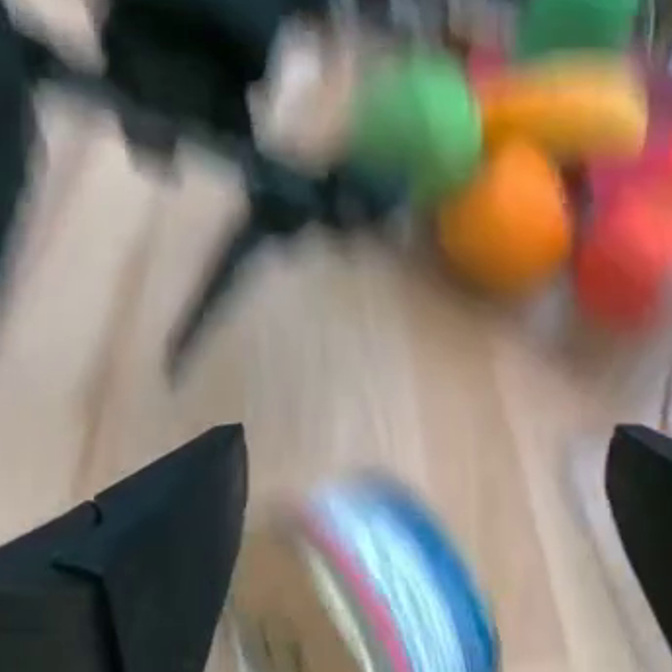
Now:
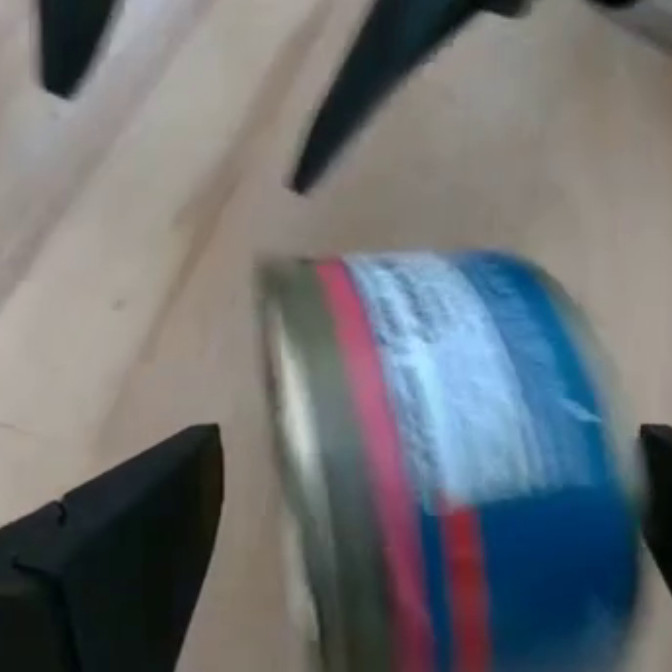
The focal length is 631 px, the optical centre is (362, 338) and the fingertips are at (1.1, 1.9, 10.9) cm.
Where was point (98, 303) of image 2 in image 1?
[21, 482]
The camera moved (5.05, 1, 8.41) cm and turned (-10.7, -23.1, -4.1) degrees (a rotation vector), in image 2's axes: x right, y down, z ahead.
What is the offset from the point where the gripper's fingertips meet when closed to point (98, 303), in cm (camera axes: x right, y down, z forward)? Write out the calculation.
In image 1: (21, 482)
Lens distortion: small
Corrected for the turn = (21, 482) rotated by (10.7, 23.1, 4.1) degrees = (304, 338)
Disparity in x = 304 − 98 = 206 px
Pixels from centre = 304 − 362 = -58 px
Depth = (focal length × move right − pixels from centre × move ahead) ÷ disparity = (631 × 5.05 − (-58) × 8.41) ÷ 206 = (3186.55 − (-487.78)) ÷ 206 = 3674.33 ÷ 206 = 17.8 cm
Right of the camera = (x − centre x) × depth ÷ focal length = (98 − 362) × 17.8 ÷ 631 = -7.4 cm
Down from the camera = (y − centre y) × depth ÷ focal length = (303 − 338) × 17.8 ÷ 631 = -1.0 cm
From the fingertips = (right, down, depth) − fingertips = (-7.4, -1.0, 17.8) − (1.1, 1.9, 10.9) = (-8.5, -2.9, 6.9) cm
Would the fingertips close on that exact spot? no
